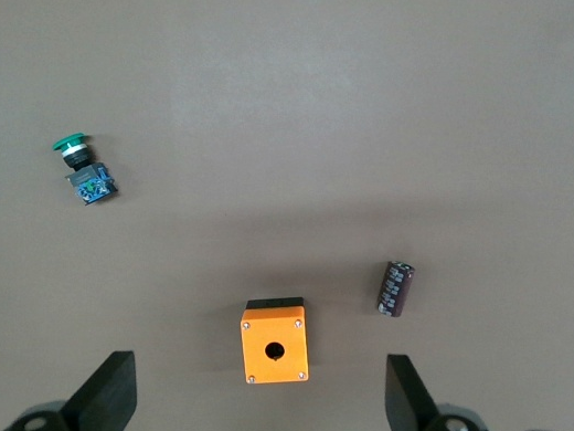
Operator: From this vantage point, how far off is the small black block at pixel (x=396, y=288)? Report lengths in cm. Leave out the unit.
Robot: 51.5
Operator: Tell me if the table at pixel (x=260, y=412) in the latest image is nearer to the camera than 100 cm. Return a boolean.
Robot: True
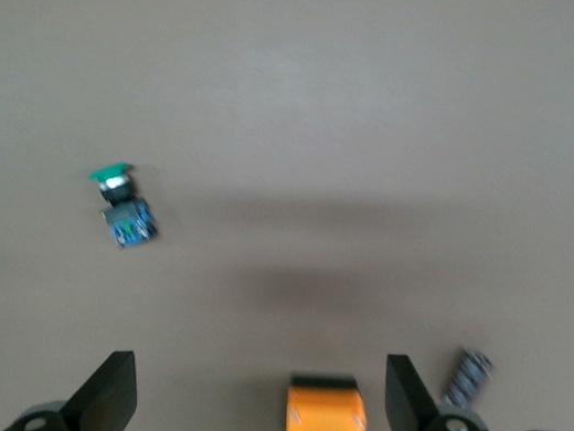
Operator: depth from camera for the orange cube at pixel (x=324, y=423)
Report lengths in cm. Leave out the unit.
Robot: 40.8
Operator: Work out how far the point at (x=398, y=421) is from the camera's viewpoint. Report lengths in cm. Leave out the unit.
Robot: 13.0
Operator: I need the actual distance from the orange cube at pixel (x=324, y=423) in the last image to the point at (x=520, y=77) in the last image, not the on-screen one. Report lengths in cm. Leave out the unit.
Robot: 38.3
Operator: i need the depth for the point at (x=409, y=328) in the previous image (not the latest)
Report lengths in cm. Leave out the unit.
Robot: 55.0
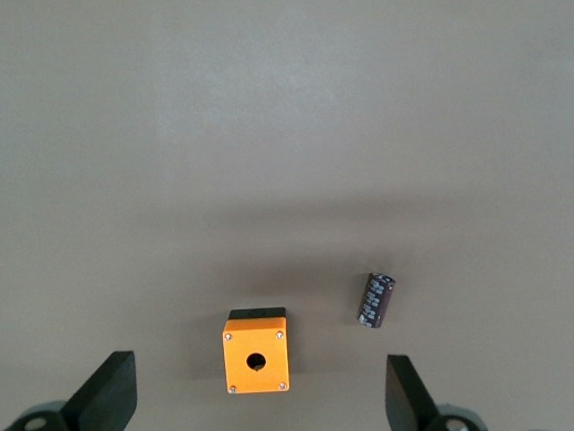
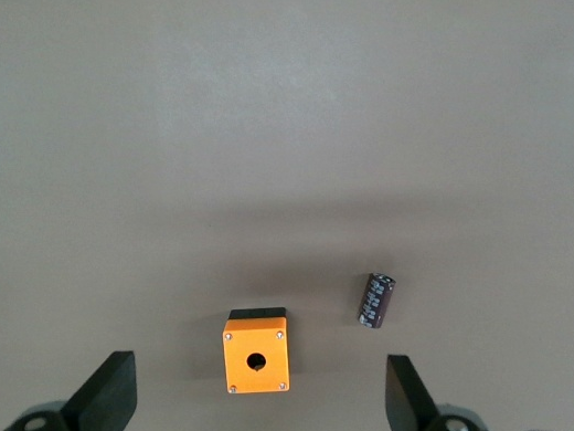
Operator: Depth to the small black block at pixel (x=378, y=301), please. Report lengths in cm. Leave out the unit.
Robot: 52.4
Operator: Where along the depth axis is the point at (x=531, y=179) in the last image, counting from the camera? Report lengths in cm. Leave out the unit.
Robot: 52.1
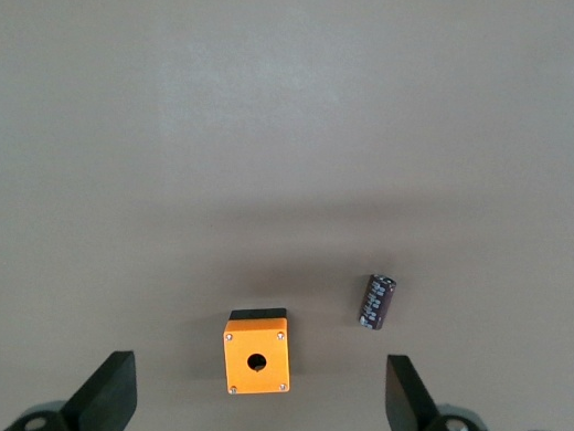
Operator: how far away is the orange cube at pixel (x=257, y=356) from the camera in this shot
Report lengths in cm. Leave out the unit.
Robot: 51.9
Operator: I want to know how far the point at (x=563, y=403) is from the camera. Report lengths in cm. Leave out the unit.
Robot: 57.8
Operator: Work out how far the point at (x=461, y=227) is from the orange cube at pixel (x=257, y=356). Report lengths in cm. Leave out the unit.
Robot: 29.9
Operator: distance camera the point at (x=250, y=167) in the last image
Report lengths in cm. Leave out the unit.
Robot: 51.9
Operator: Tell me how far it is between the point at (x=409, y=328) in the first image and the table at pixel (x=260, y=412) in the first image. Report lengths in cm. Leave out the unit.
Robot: 22.9
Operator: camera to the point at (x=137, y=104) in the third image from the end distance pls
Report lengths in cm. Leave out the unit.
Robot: 50.3
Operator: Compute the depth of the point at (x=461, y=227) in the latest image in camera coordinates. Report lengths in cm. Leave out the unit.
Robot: 53.3
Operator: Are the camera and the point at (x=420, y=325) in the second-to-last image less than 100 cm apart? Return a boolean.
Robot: True
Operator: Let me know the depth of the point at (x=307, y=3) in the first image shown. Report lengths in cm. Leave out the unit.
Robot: 48.1
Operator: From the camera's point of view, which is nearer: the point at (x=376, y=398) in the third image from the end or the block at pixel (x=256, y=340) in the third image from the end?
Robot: block at pixel (x=256, y=340) in the third image from the end
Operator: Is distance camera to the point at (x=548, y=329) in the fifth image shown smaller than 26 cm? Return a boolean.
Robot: False
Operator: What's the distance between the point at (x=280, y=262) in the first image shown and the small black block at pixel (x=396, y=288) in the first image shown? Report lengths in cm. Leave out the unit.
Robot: 14.5
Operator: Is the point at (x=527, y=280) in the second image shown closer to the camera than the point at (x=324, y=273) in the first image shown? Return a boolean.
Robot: True
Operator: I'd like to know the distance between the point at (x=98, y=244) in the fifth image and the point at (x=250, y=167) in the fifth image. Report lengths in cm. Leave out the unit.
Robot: 21.6
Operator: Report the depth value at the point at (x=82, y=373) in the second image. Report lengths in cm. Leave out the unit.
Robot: 47.9
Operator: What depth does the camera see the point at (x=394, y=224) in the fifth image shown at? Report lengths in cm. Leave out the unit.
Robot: 53.2
